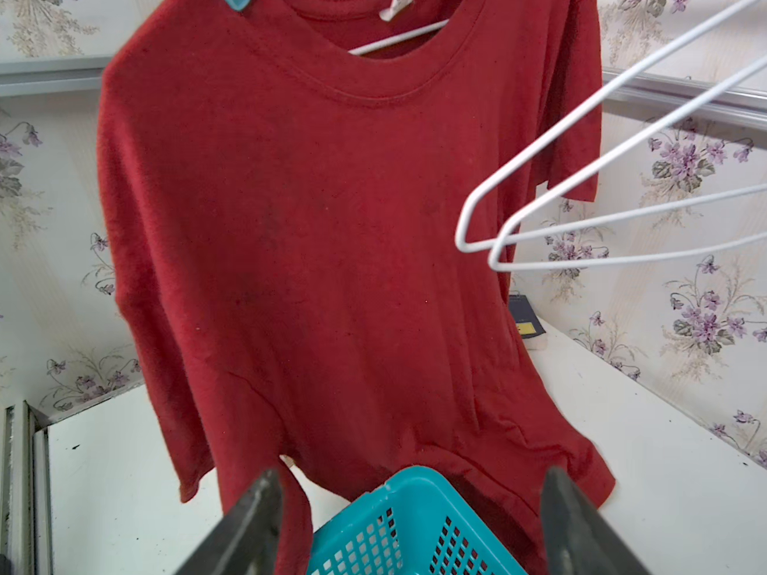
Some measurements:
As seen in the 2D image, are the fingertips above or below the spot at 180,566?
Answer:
above
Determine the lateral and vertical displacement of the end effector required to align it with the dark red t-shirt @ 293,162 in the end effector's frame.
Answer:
7.0 cm to the left / 3.5 cm up
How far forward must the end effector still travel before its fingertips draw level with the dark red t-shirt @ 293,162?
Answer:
17.2 cm
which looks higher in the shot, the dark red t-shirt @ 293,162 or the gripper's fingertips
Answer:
the dark red t-shirt @ 293,162
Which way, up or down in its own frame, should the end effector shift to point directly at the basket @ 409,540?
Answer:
down
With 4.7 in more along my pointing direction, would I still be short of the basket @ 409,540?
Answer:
yes
